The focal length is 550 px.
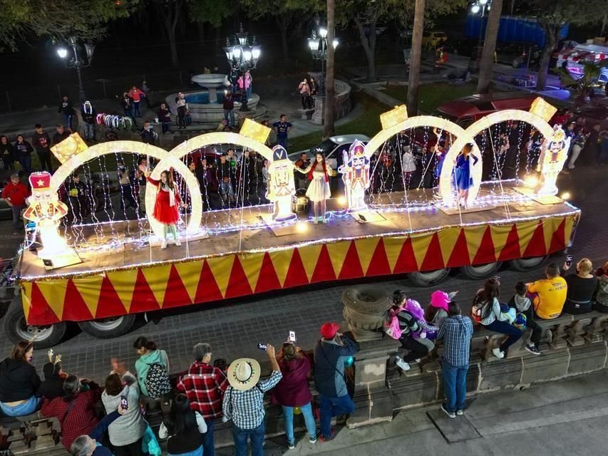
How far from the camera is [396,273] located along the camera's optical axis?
40.9ft

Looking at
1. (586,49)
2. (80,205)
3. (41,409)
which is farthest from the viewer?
(586,49)

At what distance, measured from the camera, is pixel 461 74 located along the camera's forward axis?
3249cm

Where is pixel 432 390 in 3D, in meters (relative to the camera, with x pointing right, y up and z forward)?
(1.95, -2.47, 8.38)

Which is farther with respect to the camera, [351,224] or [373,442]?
[351,224]

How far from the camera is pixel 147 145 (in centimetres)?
1050

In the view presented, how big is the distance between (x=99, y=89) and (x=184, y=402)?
29303 millimetres

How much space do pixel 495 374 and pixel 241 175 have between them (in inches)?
404

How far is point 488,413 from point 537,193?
24.0 feet

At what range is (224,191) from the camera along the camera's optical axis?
15842 millimetres

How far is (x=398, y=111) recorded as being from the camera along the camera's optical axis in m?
12.0

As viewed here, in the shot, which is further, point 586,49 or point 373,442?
point 586,49

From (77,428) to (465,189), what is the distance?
967 centimetres

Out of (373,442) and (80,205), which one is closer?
(373,442)

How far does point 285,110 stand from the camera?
27.1m

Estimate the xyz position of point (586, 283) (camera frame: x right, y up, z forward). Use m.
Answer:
(4.46, -0.87, 8.77)

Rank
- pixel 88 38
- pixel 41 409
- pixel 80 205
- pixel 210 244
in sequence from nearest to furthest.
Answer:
pixel 41 409
pixel 210 244
pixel 80 205
pixel 88 38

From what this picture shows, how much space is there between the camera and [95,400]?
22.1 ft

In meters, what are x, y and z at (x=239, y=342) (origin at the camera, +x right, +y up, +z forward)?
(-1.24, -2.21, 10.60)

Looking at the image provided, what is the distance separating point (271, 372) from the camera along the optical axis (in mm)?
7244

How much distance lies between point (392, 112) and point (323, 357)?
6494 millimetres

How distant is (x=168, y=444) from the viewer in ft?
20.6

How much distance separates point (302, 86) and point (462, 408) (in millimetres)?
19264
